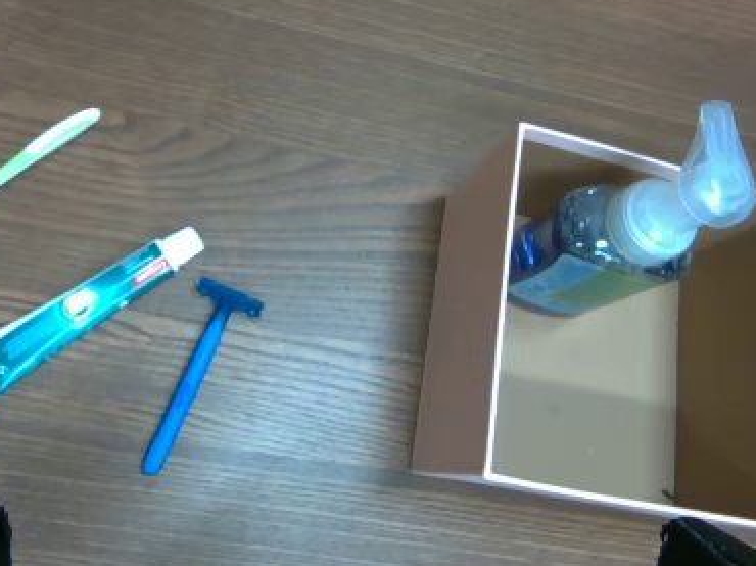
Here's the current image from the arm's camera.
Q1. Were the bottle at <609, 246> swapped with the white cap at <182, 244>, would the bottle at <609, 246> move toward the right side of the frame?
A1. no

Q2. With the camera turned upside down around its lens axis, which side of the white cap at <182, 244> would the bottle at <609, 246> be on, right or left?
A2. left

